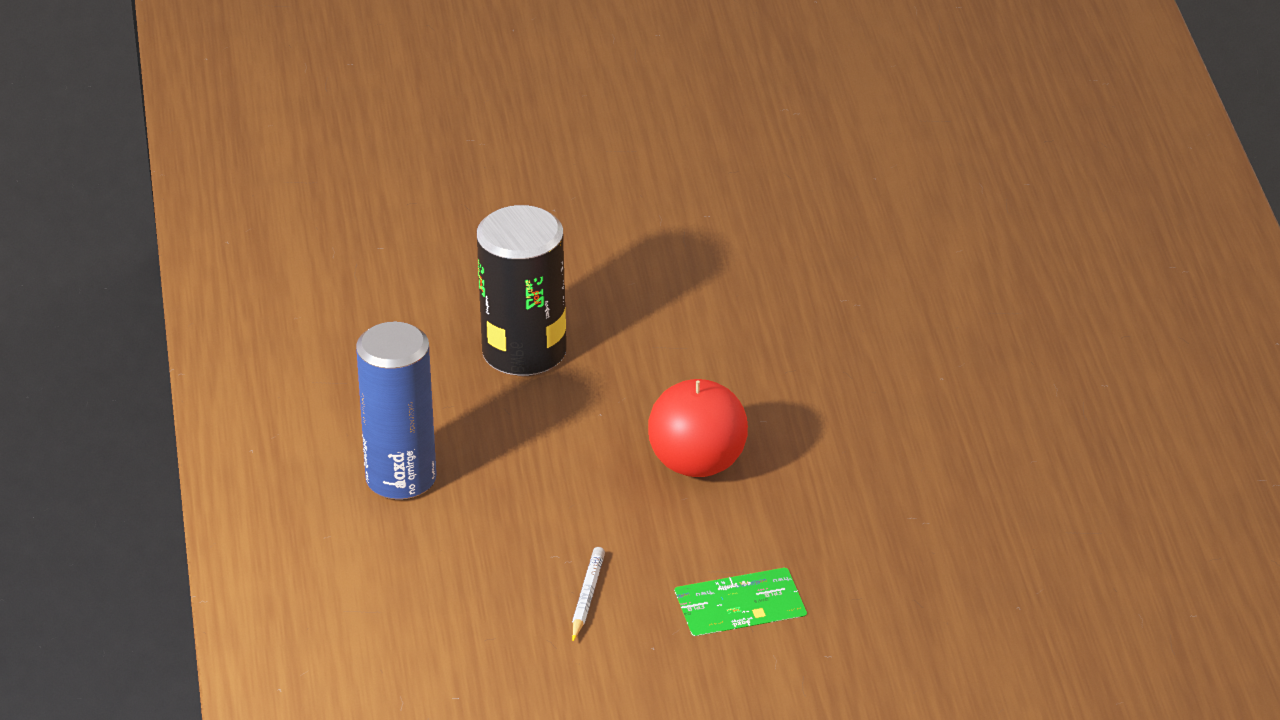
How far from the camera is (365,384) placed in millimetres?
2931

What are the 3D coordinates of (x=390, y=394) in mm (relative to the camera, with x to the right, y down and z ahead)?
(-182, 25, 2925)

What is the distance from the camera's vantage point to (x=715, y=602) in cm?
289.9

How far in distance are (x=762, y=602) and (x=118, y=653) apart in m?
1.411

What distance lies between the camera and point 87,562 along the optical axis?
4.267 metres

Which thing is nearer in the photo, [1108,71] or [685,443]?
[685,443]

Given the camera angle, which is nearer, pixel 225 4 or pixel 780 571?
pixel 780 571

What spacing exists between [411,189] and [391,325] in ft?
1.239

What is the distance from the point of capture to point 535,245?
9.960 feet

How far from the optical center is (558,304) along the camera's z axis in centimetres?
307.8

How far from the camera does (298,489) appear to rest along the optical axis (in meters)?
3.004

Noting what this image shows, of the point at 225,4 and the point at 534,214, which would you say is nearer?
the point at 534,214

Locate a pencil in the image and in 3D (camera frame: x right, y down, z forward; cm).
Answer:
(587, 590), at (-3.8, 16.7, 289.9)

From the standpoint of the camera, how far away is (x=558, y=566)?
2.933m

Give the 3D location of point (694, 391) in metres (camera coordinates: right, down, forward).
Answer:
(0.041, 0.023, 2.981)

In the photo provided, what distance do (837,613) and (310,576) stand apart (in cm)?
38.6

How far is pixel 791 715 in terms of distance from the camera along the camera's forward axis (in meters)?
2.807

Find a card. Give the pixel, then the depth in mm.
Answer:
(740,601), 2899 mm

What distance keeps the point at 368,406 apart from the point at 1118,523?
0.561 metres
